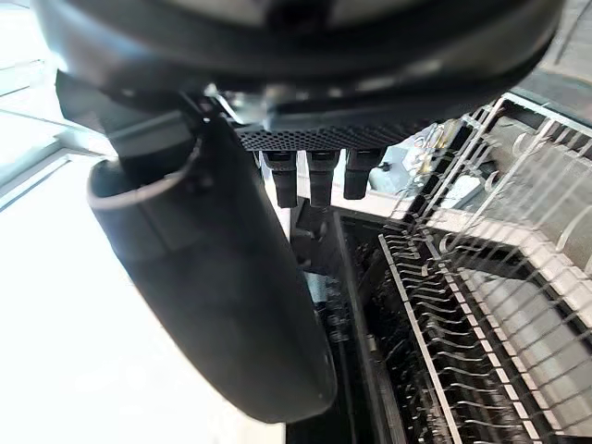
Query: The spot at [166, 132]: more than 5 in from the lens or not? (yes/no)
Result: No.
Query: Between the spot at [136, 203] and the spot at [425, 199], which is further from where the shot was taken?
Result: spot at [425, 199]
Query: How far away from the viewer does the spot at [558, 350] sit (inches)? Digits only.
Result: 17
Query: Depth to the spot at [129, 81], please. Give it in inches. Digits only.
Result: 2
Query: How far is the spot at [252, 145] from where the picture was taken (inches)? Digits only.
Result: 3
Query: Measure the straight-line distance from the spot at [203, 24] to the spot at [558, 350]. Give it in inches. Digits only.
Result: 25
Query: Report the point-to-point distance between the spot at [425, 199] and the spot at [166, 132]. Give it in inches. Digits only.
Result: 23
